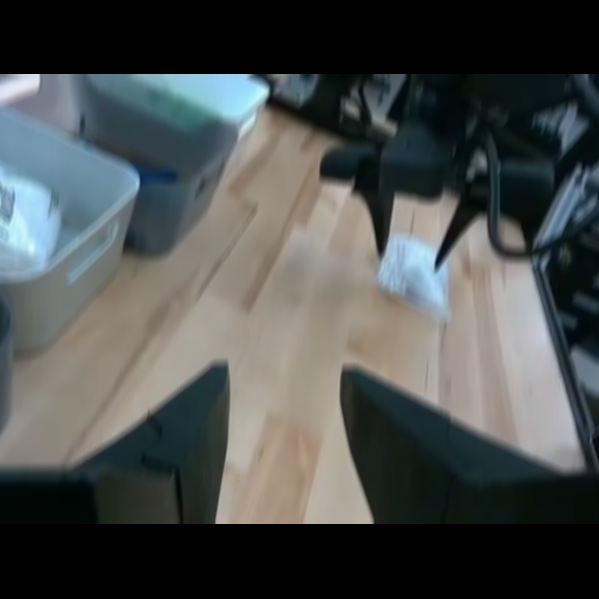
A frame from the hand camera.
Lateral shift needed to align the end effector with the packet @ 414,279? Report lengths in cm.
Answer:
16.0 right
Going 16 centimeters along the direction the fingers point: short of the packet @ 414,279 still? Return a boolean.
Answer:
True
